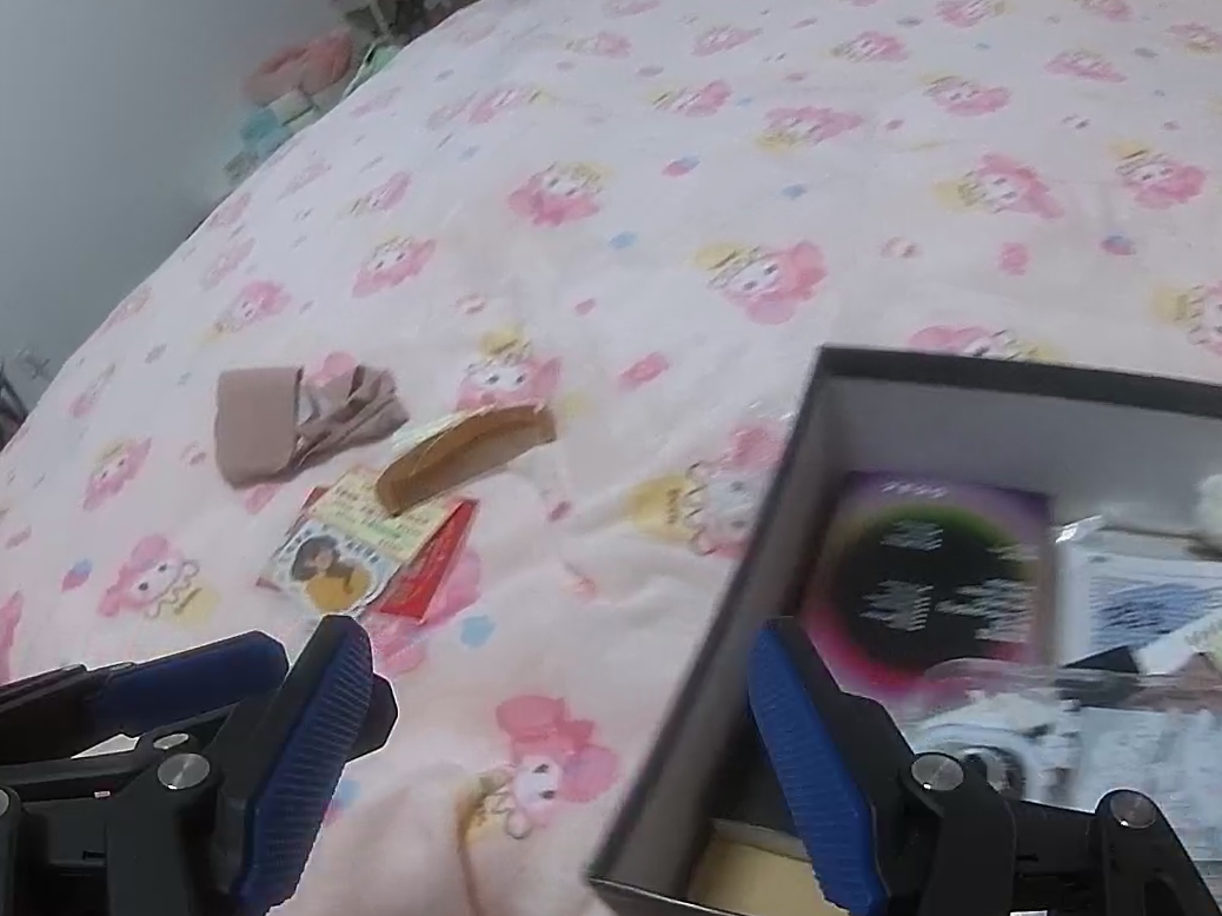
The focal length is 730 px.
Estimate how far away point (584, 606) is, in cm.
36.5
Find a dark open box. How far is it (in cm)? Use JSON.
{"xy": [1097, 386], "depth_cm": 24.0}
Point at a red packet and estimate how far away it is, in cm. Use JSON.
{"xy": [425, 576], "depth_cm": 40.6}
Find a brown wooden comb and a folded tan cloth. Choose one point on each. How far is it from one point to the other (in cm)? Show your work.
Brown wooden comb: at (466, 457), depth ≈ 46.0 cm
Folded tan cloth: at (296, 422), depth ≈ 50.5 cm
Offset across the image ≈ 13.4 cm
Depth offset = 50.5 - 46.0 = 4.5 cm
Distance = sqrt(offset across the image^2 + depth offset^2) = sqrt(13.4^2 + 4.5^2) = 14.1 cm
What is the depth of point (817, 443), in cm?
29.0
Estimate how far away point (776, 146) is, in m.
0.581
